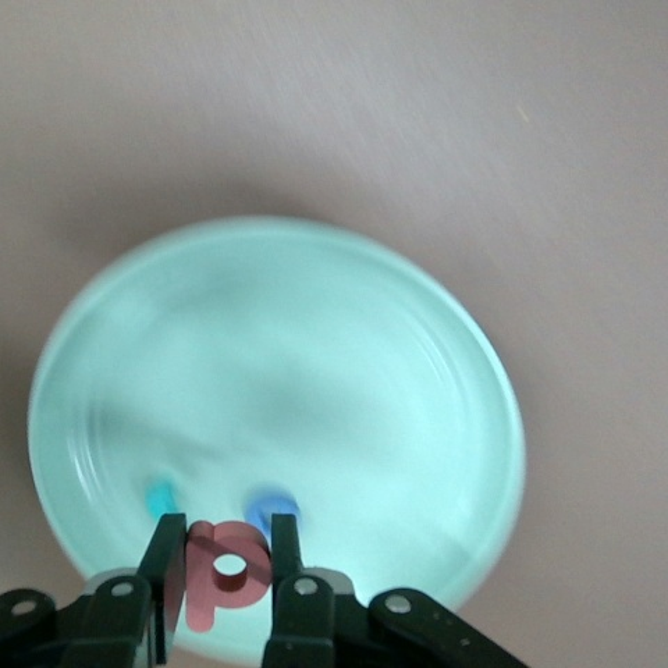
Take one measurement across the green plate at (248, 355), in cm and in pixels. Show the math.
Real size: about 19.1 cm
Edges: (33, 383), (521, 427)
Size in the image = sqrt((521 - 33)^2 + (427 - 383)^2) = 490 px
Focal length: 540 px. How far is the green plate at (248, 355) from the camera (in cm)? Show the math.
Depth = focal length * real size / size in the image = 540 * 19.1 / 490 = 21.0 cm
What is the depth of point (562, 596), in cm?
25.7
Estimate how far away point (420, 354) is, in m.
0.215
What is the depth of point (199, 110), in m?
0.203
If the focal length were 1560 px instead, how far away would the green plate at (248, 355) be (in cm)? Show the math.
Depth = focal length * real size / size in the image = 1560 * 19.1 / 490 = 60.8 cm
